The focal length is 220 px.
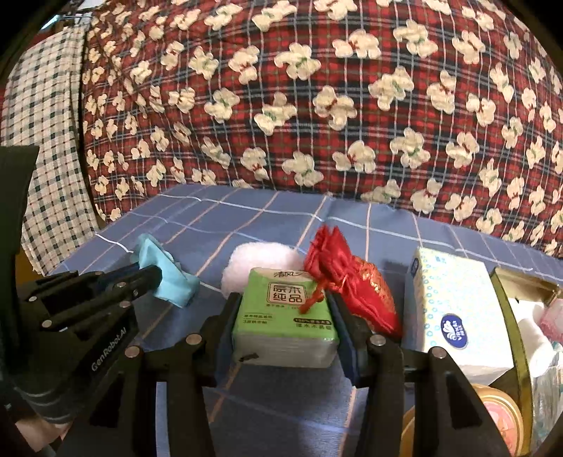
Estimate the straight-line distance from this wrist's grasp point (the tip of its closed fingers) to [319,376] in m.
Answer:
0.068

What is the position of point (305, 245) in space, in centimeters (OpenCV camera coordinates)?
(2.7, 0.4, 27.1)

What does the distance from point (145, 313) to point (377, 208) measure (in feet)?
1.252

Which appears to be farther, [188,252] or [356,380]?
[188,252]

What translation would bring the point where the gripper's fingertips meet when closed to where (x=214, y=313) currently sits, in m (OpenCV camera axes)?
(-0.064, 0.028, 0.053)

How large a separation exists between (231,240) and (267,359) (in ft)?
0.664

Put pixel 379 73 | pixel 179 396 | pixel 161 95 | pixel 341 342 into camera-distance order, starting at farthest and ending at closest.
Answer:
pixel 161 95 → pixel 379 73 → pixel 341 342 → pixel 179 396

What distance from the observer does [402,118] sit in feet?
0.882

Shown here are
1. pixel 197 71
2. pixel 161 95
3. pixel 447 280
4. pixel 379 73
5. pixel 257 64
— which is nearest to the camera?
pixel 447 280

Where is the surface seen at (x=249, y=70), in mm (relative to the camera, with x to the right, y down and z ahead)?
(-60, -297, 284)

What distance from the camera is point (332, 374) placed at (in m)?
0.137

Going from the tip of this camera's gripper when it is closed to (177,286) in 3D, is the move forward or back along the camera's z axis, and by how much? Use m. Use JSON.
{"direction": "forward", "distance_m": 0.036}

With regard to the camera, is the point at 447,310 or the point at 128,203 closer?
the point at 447,310

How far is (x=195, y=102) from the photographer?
0.343 meters

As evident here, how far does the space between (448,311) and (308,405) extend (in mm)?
119

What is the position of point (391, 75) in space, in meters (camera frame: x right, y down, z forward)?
(0.167, -0.259, 0.229)

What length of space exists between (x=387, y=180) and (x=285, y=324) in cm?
34.6

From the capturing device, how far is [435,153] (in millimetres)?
284

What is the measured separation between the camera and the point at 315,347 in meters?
0.089

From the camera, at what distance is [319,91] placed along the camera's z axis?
282mm

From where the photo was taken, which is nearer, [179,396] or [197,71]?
[179,396]

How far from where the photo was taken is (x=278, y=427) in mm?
103

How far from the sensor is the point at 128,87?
1.141 ft

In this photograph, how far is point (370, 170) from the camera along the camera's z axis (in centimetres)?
34.3

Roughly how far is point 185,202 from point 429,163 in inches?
18.13

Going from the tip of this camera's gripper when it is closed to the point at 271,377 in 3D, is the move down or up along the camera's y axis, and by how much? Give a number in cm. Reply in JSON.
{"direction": "down", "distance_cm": 6.2}

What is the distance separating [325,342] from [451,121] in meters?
0.393
